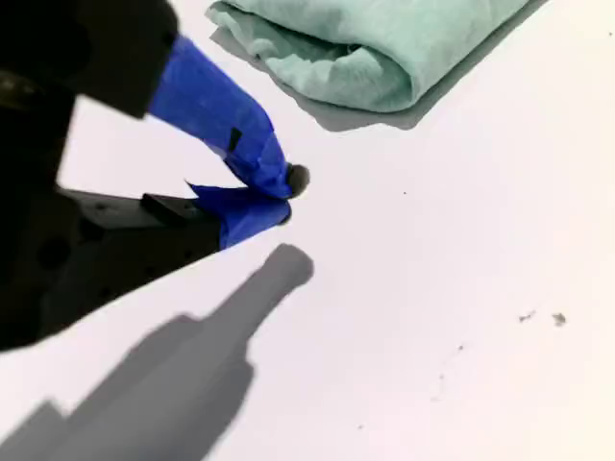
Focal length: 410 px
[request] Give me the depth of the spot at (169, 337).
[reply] About 6.0 inches
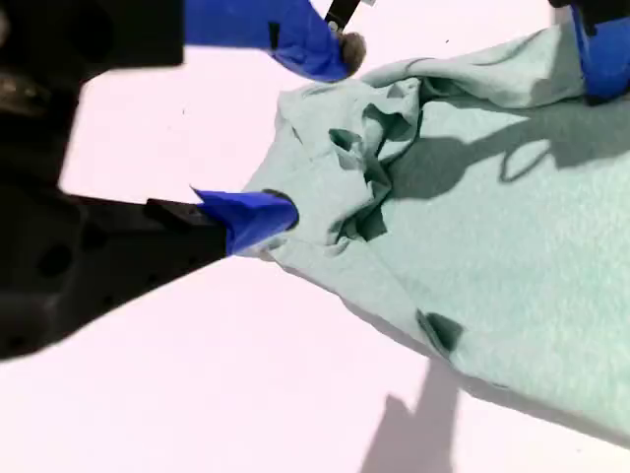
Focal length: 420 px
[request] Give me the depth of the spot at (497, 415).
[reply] About 5.6 inches
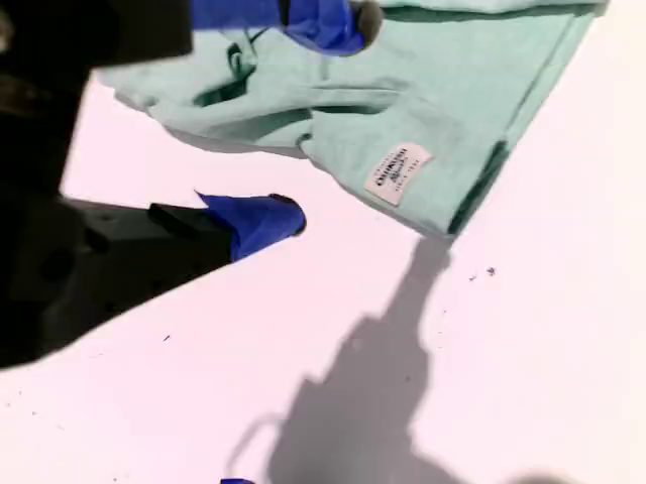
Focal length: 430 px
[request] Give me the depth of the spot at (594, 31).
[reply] About 6.3 inches
